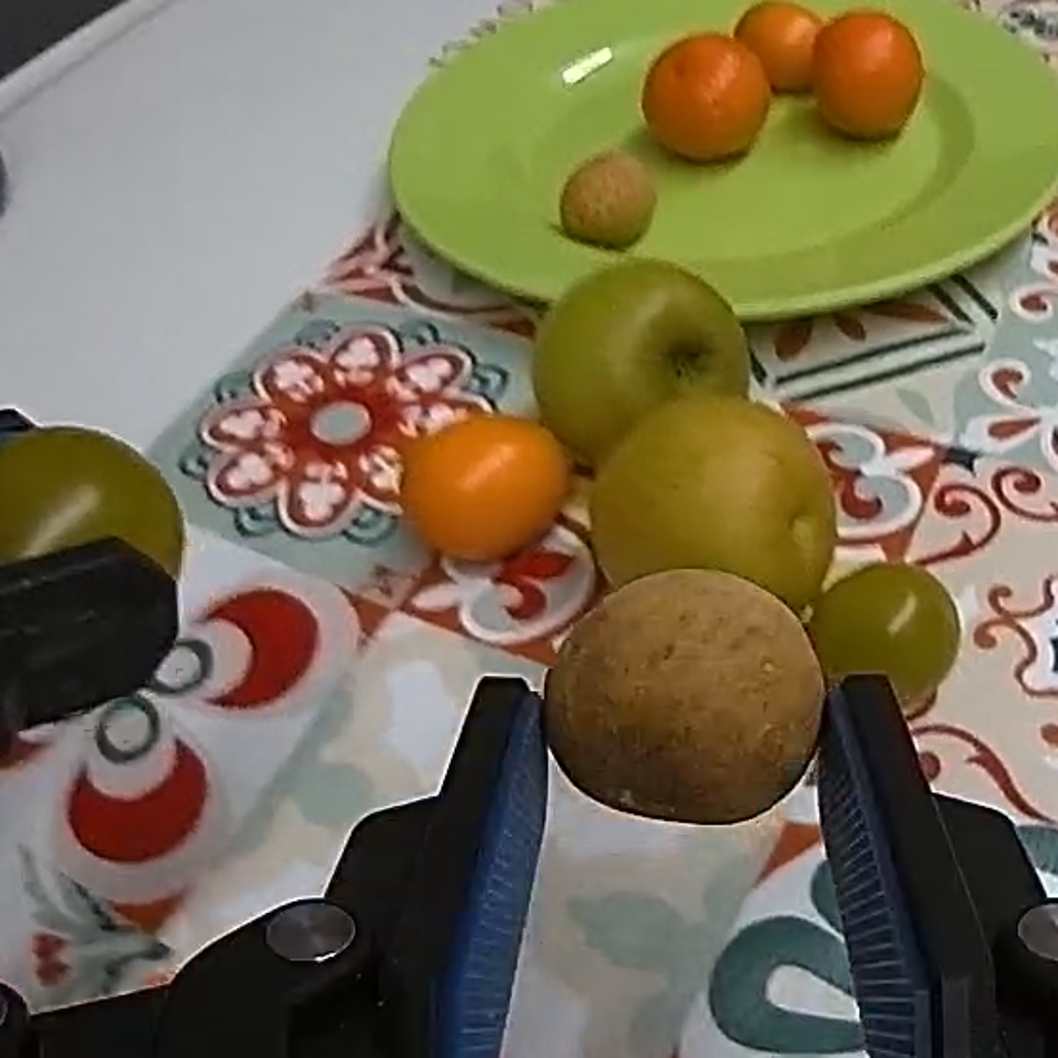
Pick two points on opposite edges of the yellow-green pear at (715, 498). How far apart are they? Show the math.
True size ~ 4.9 cm
Endpoints: (593, 480), (836, 516)
Size in pixels = sqrt((836 - 593)**2 + (516 - 480)**2) = 246 px
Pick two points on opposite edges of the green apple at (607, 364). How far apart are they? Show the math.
True size ~ 4.8 cm
Endpoints: (536, 400), (728, 305)
Size in pixels = sqrt((728 - 536)**2 + (400 - 305)**2) = 214 px
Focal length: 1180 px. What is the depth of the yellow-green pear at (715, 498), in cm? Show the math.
Distance = focal length * true size / size in pixels = 1180 * 4.9 / 246 = 23.5 cm
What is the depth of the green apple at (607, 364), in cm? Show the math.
Distance = focal length * true size / size in pixels = 1180 * 4.8 / 214 = 26.5 cm
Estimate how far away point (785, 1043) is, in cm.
18.2
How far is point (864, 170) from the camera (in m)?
0.369
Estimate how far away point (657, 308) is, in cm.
26.0
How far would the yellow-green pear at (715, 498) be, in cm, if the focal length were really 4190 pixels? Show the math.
Distance = focal length * true size / size in pixels = 4190 * 4.9 / 246 = 83.5 cm
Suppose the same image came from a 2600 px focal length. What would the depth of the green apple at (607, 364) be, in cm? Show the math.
Distance = focal length * true size / size in pixels = 2600 * 4.8 / 214 = 58.3 cm
